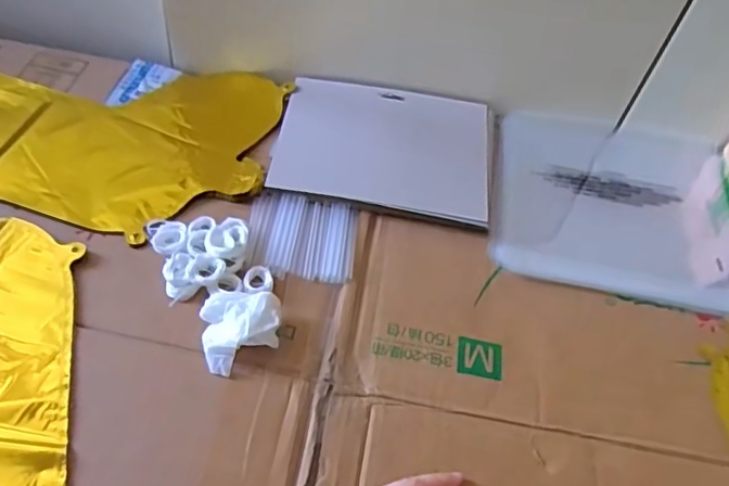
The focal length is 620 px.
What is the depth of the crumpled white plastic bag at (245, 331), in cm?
44.4
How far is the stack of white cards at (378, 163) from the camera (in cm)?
57.4
